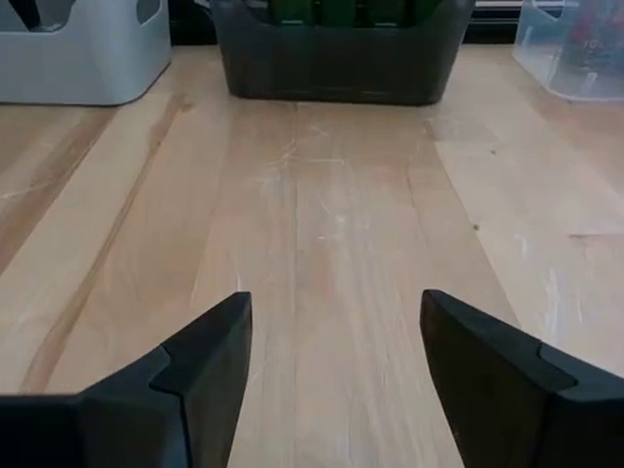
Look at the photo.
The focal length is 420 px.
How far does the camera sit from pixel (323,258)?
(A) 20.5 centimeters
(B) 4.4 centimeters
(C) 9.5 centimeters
A
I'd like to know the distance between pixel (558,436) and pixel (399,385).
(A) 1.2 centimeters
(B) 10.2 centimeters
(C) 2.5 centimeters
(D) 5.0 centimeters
B
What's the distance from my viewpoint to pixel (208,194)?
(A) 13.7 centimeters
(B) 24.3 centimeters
B
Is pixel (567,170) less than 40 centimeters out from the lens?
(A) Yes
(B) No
A
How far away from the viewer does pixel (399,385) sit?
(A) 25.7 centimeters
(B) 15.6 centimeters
B
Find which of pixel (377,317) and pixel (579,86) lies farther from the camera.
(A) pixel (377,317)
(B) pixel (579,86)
B
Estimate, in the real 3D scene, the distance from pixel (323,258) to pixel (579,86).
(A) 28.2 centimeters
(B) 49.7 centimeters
A
